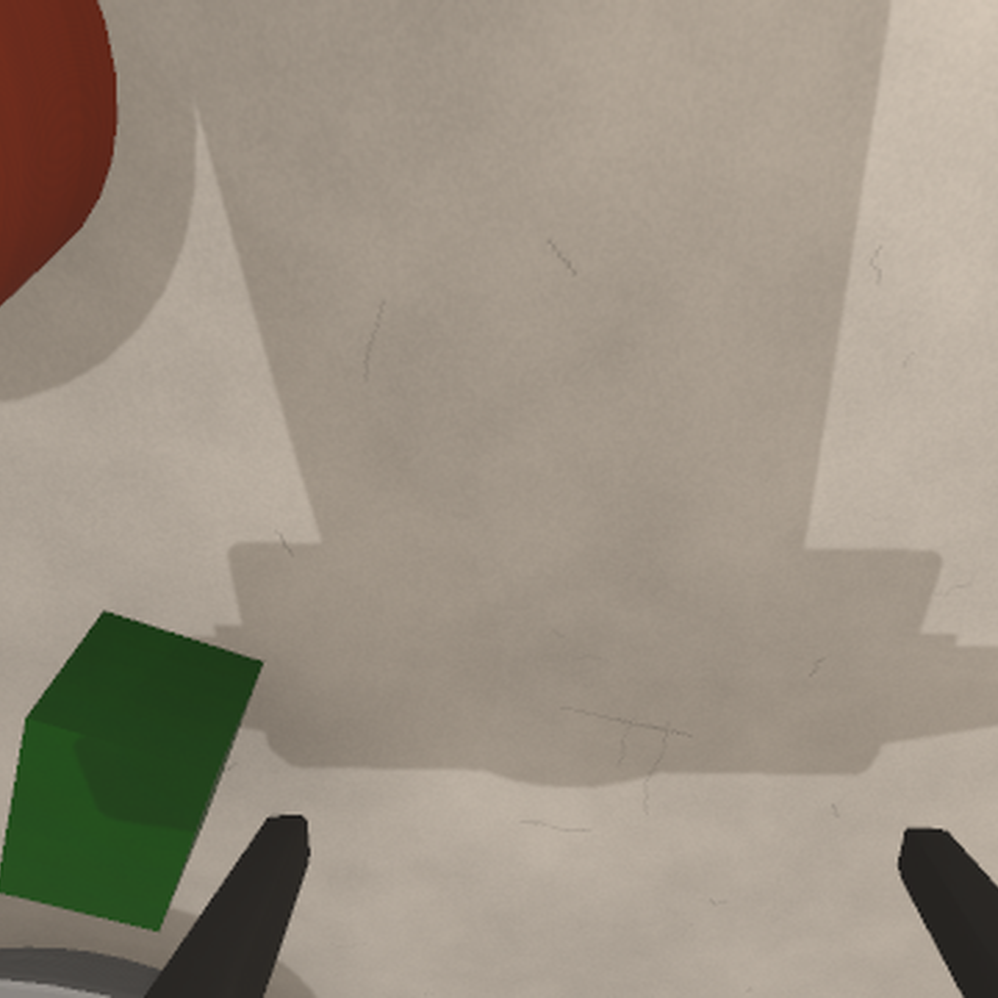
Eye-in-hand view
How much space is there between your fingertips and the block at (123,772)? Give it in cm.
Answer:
7.7
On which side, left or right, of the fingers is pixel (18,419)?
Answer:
left
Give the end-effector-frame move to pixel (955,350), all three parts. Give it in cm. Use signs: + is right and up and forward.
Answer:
(+4.9, +7.7, +1.4)
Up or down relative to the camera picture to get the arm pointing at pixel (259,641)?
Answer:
up
